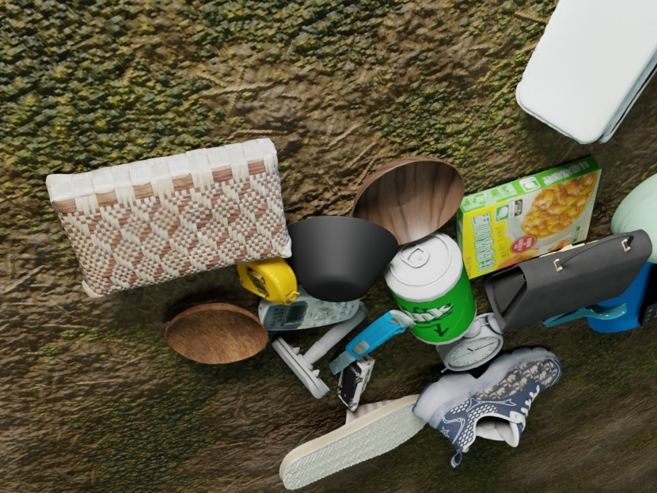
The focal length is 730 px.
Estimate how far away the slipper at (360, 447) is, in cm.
110.6
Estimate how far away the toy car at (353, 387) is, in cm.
99.3
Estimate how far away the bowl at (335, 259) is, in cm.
73.0
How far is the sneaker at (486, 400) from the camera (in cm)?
112.1
